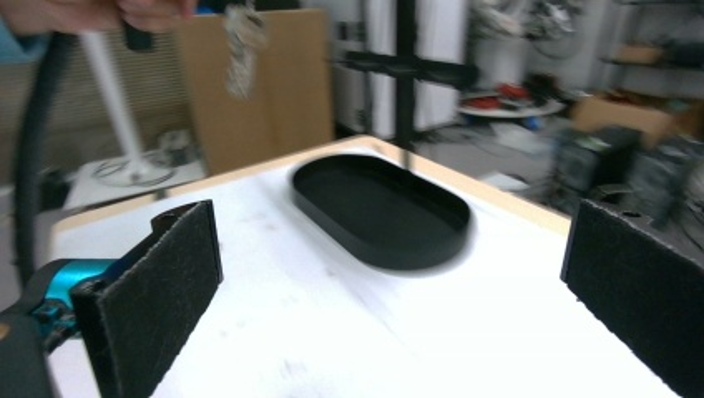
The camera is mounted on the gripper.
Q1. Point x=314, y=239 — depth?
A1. 0.44 m

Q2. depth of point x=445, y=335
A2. 0.30 m

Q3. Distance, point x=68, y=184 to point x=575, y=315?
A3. 3.10 m

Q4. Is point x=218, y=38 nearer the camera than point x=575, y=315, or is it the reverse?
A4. point x=575, y=315

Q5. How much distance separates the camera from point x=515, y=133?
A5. 2.73 m

